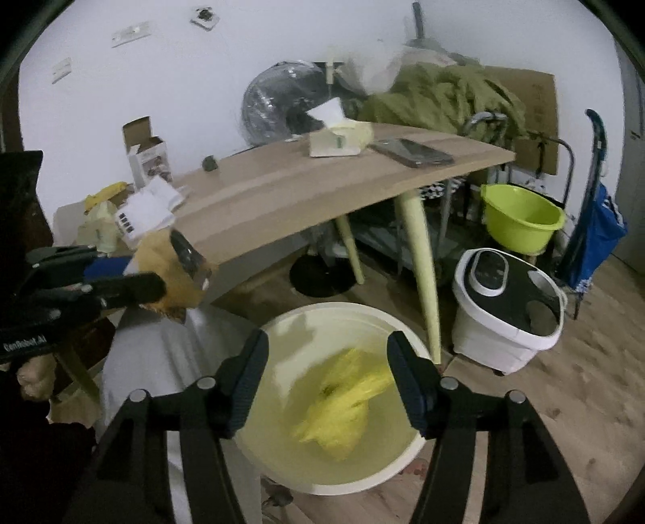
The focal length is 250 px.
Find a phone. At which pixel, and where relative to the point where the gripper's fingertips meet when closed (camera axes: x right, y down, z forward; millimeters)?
(411, 152), offset (129, -216, 207)

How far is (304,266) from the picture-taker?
1341 mm

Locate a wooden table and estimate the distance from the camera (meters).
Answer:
[306, 193], 0.288 meters

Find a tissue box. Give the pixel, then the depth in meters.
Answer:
[337,141], 0.383 meters

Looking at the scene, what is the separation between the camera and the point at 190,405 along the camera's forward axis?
6.1 cm

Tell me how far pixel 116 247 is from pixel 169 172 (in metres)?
0.37

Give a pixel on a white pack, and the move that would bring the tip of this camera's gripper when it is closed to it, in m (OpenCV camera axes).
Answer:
(141, 211), offset (-0.288, -0.126, 0.166)

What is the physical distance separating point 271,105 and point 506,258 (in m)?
1.02

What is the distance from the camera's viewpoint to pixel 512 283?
58.7cm

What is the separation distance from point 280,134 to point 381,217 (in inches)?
30.14

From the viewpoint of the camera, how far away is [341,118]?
398 millimetres

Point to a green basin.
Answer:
(519,219)

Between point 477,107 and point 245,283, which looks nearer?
point 477,107

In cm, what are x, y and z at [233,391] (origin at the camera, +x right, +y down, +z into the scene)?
(-3.2, 4.2, 7.3)

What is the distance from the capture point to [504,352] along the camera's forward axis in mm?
579

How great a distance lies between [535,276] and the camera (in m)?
0.60

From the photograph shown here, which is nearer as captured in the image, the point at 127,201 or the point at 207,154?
the point at 127,201

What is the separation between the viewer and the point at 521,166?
1182mm

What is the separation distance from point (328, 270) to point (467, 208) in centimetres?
99.1

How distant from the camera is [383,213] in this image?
141.6cm

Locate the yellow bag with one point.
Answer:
(343, 406)

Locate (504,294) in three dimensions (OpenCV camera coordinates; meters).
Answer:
(0.504, 0.073, 0.566)

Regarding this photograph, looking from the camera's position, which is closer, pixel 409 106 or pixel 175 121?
pixel 409 106
